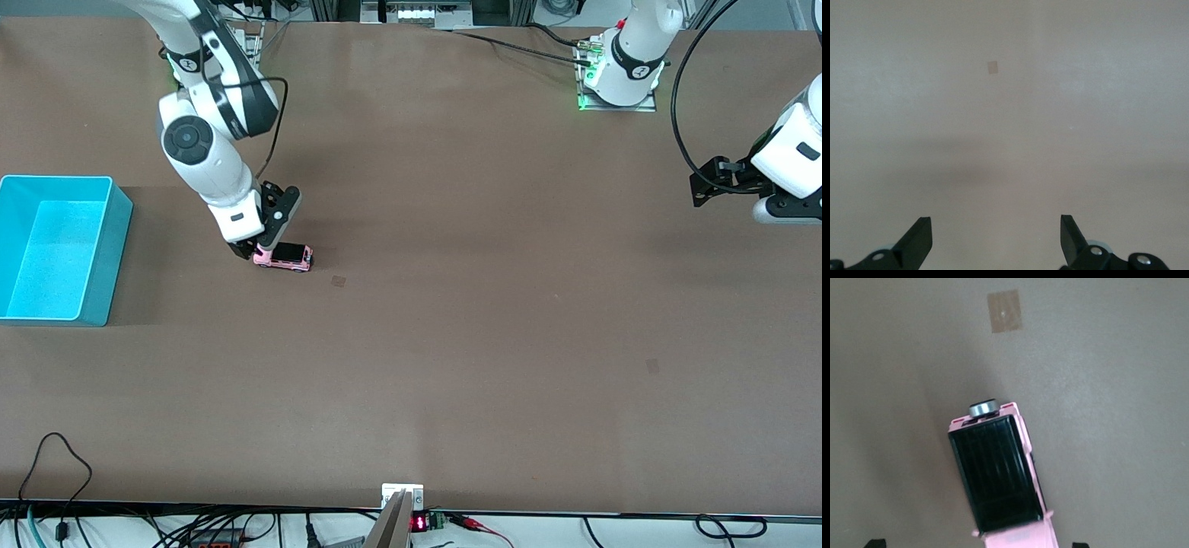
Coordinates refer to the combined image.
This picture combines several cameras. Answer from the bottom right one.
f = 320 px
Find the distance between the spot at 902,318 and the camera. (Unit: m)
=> Roughly 0.237 m.
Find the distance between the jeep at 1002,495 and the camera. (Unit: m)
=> Roughly 0.186 m.
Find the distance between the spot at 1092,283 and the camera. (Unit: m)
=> Roughly 0.236 m.
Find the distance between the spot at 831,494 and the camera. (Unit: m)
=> Roughly 0.241 m.
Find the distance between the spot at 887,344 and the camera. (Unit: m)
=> Roughly 0.237 m.
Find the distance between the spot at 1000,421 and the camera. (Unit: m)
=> Roughly 0.183 m.
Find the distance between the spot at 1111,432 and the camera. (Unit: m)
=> Roughly 0.239 m.
